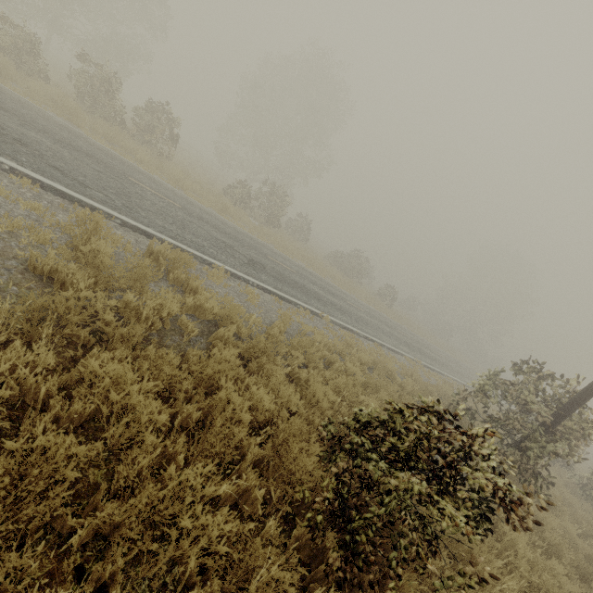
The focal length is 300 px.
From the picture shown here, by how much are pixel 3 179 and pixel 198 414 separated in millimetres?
5540

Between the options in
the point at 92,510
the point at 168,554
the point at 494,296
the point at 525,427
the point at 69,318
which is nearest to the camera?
the point at 168,554

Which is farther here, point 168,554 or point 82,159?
point 82,159

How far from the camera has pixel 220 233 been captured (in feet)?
36.4

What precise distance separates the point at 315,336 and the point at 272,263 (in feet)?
17.7

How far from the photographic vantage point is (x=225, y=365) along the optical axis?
3.93m

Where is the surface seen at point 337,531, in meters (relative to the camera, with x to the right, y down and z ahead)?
(0.45, 2.58, 3.26)

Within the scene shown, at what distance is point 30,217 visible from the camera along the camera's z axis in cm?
480

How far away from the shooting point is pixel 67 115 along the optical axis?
12938 millimetres

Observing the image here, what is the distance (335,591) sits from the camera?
9.34 feet

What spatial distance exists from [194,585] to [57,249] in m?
4.59

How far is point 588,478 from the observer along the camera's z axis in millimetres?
12531

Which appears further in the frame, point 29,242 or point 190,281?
point 190,281

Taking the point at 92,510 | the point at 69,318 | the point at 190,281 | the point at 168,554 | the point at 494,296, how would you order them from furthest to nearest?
1. the point at 494,296
2. the point at 190,281
3. the point at 69,318
4. the point at 92,510
5. the point at 168,554

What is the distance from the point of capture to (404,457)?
10.3ft

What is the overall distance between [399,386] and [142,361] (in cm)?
814

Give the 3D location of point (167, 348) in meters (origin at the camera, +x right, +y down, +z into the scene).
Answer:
(-1.94, 0.78, 4.44)

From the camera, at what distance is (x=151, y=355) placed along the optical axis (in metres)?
3.63

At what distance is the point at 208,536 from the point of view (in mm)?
2510

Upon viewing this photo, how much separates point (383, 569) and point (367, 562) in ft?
2.51

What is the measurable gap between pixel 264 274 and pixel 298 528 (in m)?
8.04

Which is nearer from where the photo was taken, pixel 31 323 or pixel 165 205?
pixel 31 323
